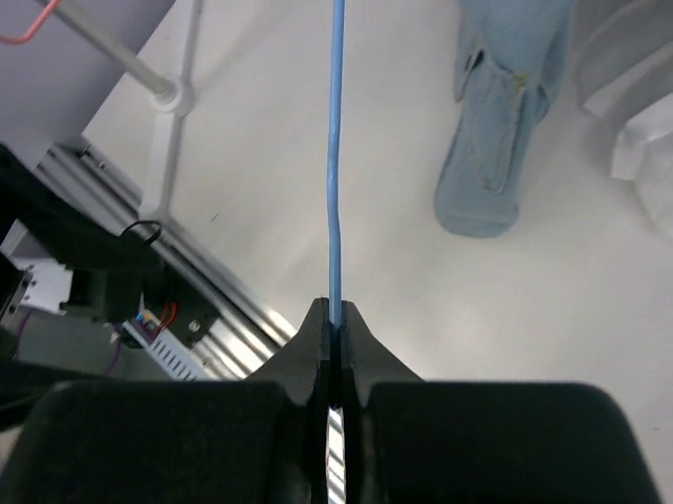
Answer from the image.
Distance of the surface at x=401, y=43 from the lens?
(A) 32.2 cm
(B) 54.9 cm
B

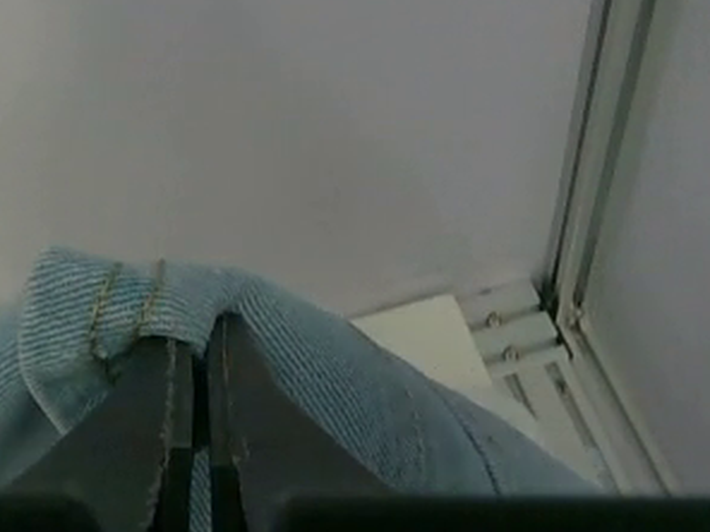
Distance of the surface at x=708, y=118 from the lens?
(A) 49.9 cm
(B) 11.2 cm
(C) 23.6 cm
A

